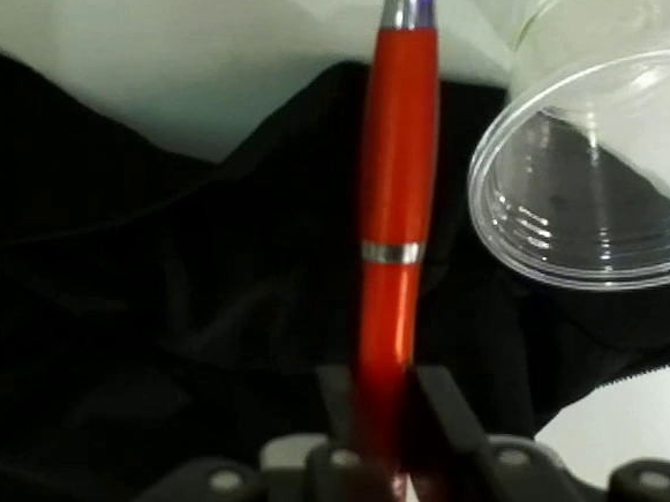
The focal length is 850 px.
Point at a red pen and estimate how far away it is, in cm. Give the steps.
Position in the image: (398, 141)
Edges: (360, 201), (430, 205)
Apparent span = √((430 - 360)² + (205 - 201)²) = 70 px
Real span ≈ 1.3 cm
Depth = focal length × real span / apparent span = 850 × 1.3 / 70 = 15.8 cm
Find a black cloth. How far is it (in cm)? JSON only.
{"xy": [81, 320], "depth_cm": 38.1}
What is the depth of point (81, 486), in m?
0.39
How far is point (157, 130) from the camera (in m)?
0.37
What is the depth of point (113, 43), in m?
0.33
